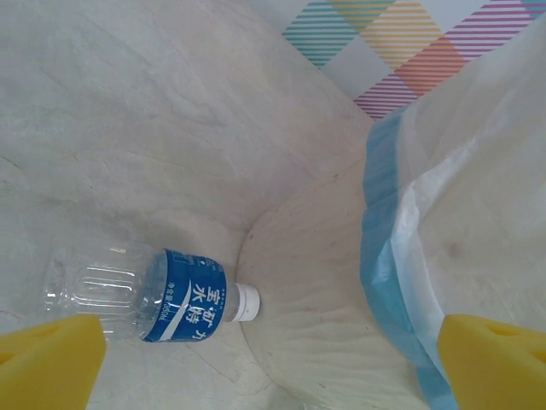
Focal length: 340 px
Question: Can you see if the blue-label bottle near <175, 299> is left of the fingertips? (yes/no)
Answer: yes

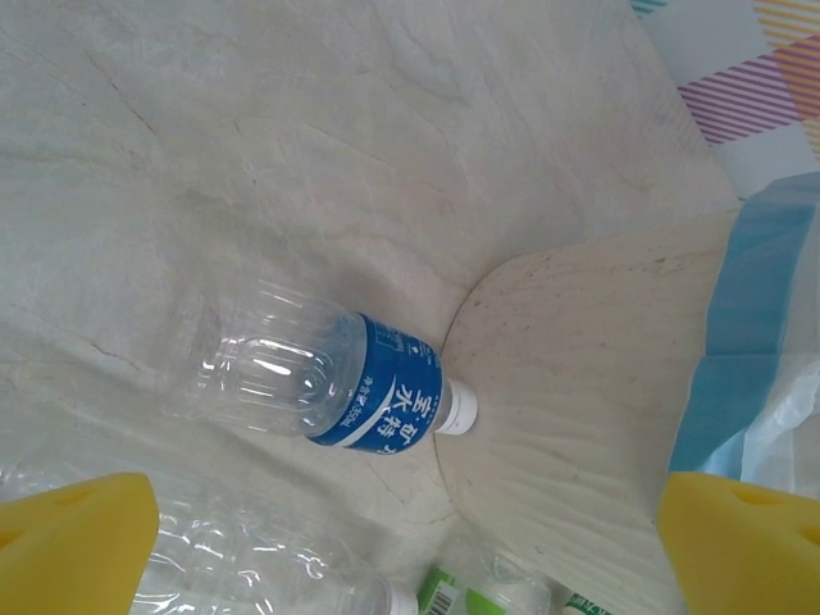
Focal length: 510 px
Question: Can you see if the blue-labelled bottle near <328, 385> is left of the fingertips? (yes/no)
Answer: yes

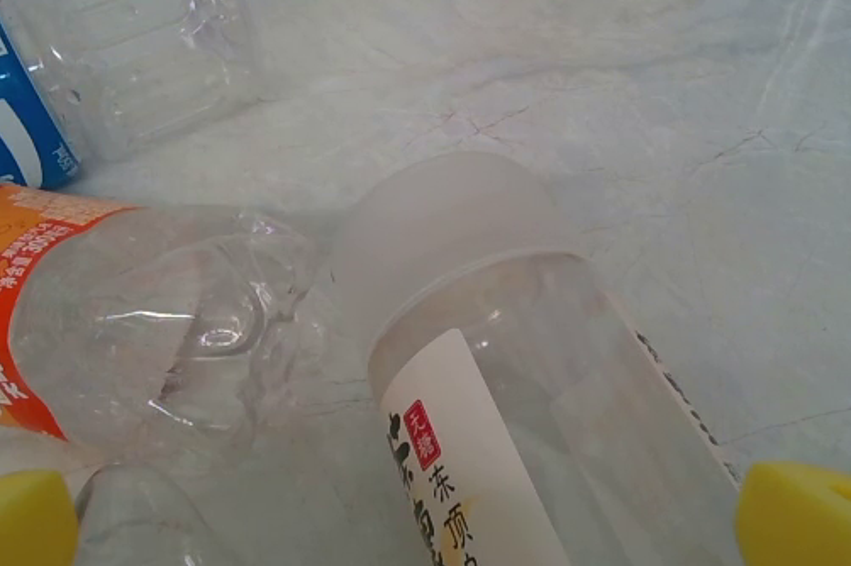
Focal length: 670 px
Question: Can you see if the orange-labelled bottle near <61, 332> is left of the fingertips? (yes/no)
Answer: yes

